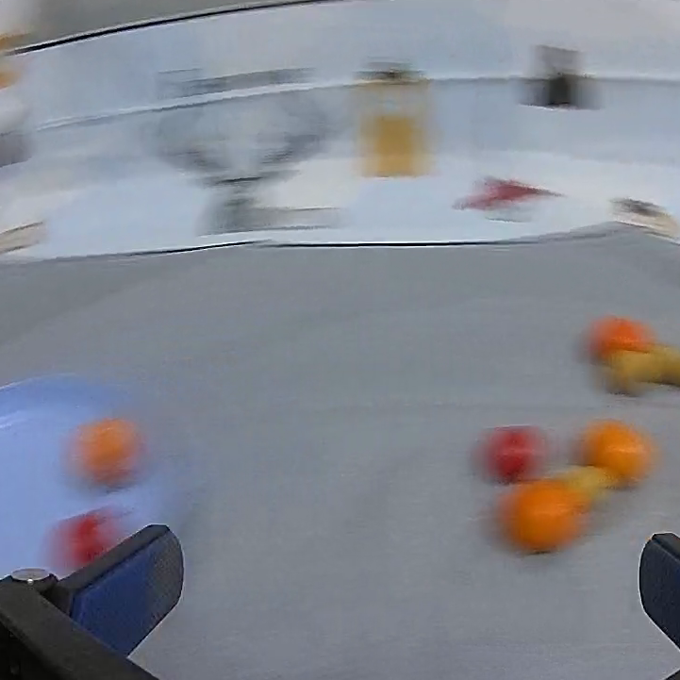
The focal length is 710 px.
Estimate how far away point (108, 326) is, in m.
0.49
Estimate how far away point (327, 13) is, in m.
0.62
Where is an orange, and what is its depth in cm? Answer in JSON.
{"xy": [620, 450], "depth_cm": 37.1}
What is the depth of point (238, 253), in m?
0.58
